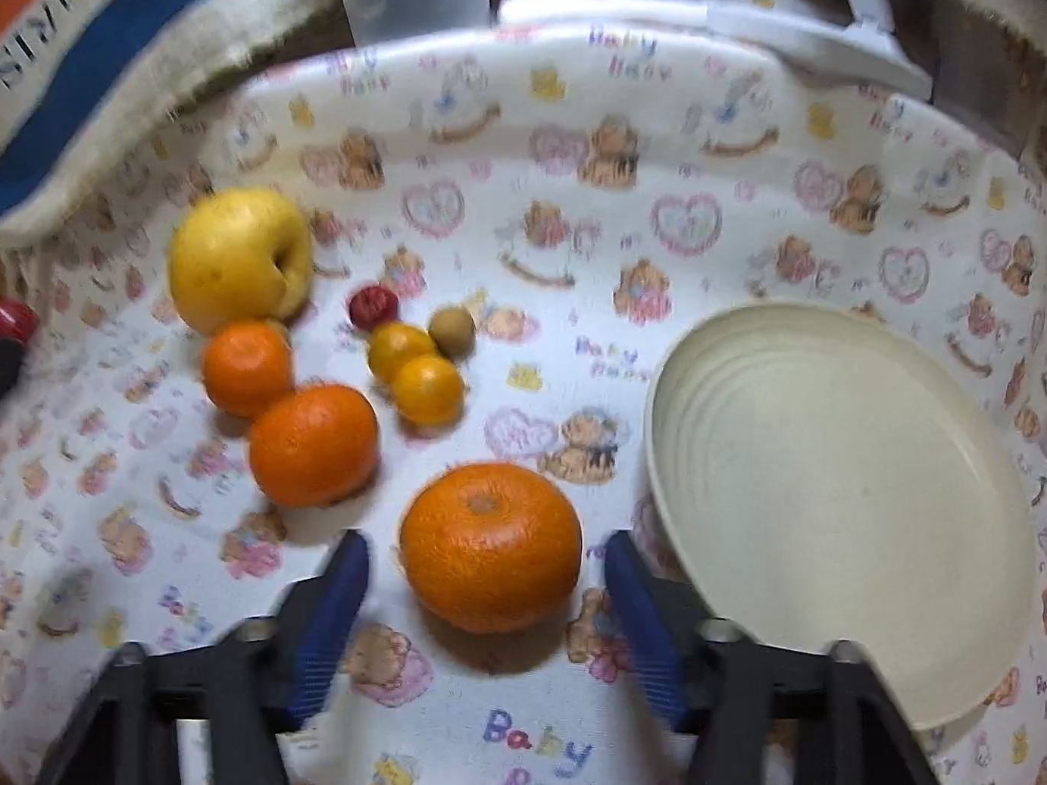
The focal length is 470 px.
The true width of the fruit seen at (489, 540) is 4.8 cm.
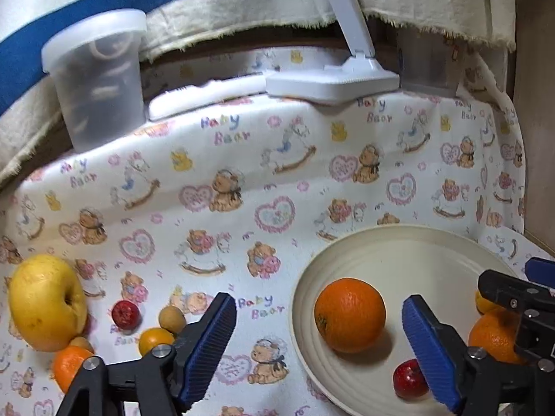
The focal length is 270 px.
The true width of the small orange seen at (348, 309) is 4.5 cm.
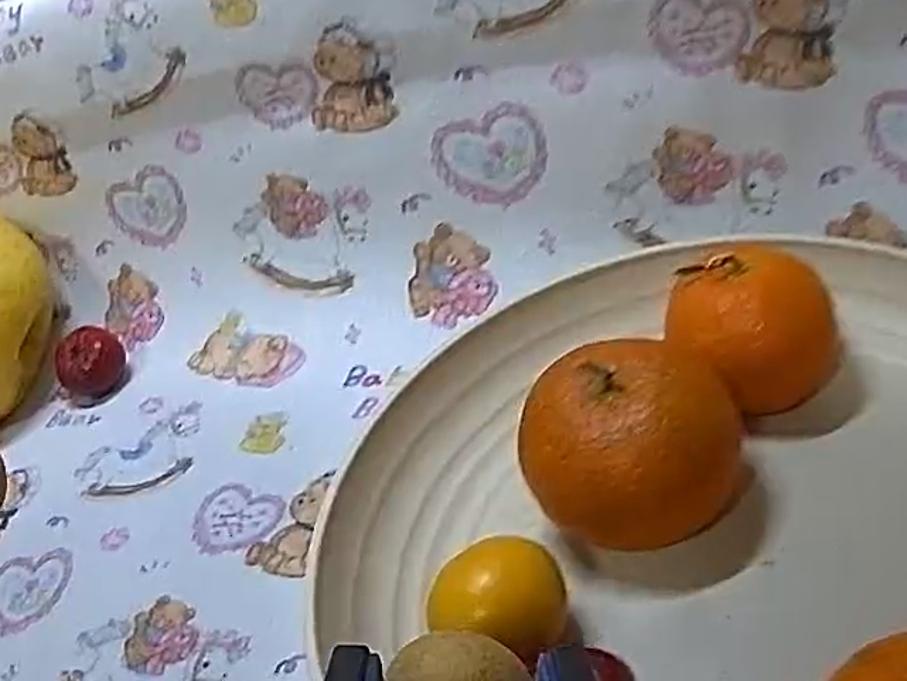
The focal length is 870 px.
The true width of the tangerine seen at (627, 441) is 4.8 cm.
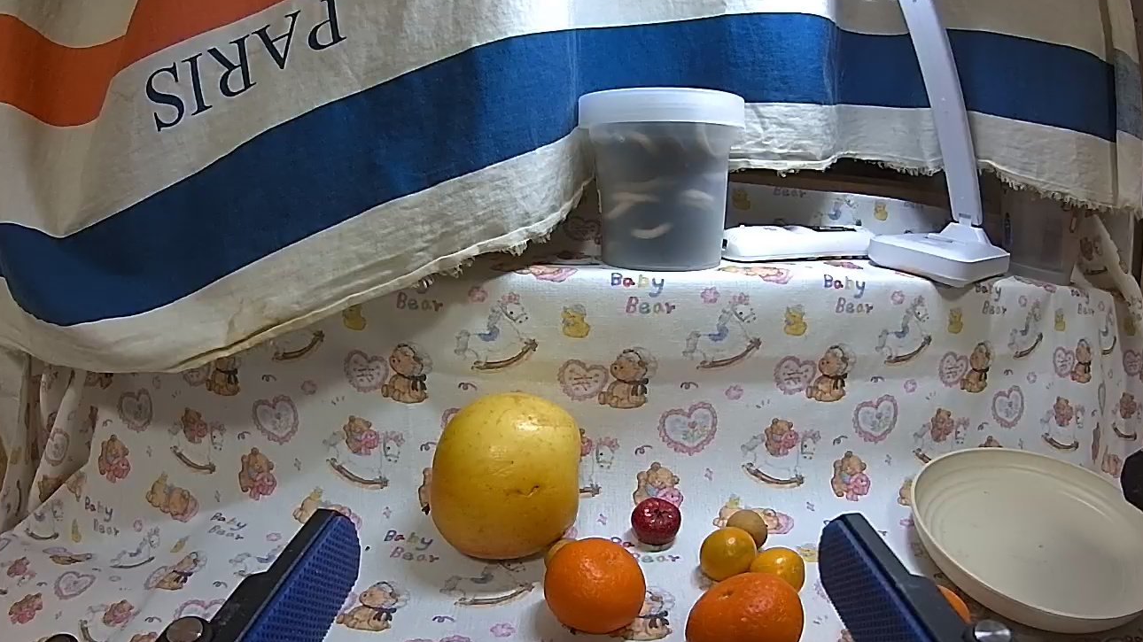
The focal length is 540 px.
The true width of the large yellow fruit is 7.1 cm.
